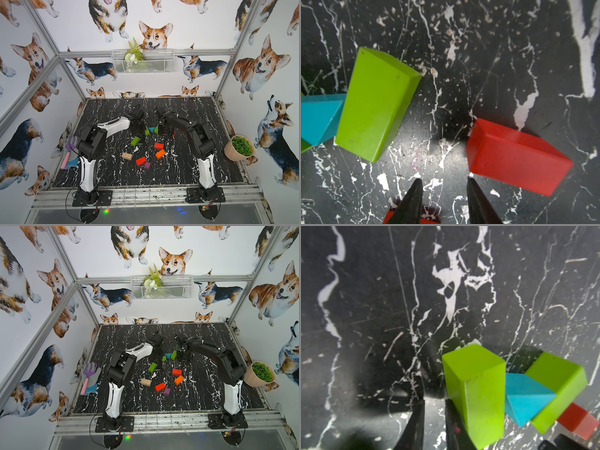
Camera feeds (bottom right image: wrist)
depth at the green brick @ column 473, row 390 (cm): 6.8
pixel column 553, row 408 z distance from camera (cm): 10.9
estimated depth of the teal triangle @ column 526, row 400 (cm): 9.4
camera depth of pixel column 389, row 340 (cm): 6.9
pixel column 389, row 241 depth value (cm): 5.6
line length the green brick @ column 473, row 390 to pixel column 389, row 241 (cm): 8.1
d_depth(pixel column 499, row 425, pixel column 316, row 355) (cm): 2.9
